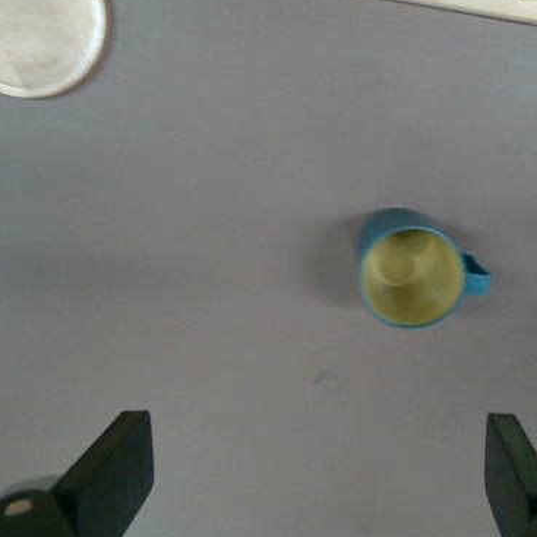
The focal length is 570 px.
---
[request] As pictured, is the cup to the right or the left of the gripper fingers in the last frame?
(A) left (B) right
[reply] B
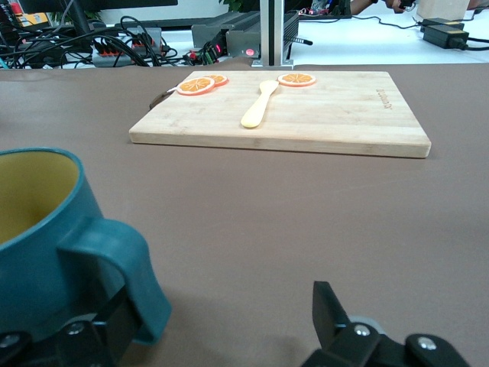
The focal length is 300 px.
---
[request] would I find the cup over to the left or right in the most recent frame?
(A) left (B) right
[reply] A
